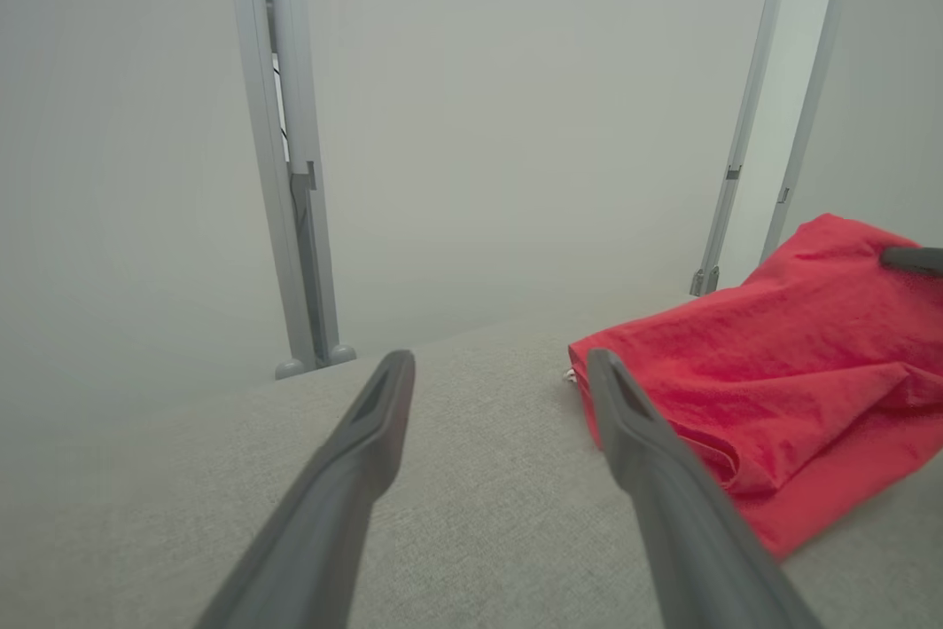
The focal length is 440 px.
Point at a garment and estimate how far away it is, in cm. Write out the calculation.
Location: (822, 370)
Edges: (746, 281), (882, 489)
Size in pixels = √((882 − 746)² + (489 − 281)²) = 249 px
Physical size ≈ 13.2 cm
Distance from the camera = focal length × physical size ÷ size in pixels = 440 × 13.2 ÷ 249 = 23.3 cm
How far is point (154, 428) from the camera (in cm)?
26.9
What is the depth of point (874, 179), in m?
0.866
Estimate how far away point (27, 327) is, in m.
0.415
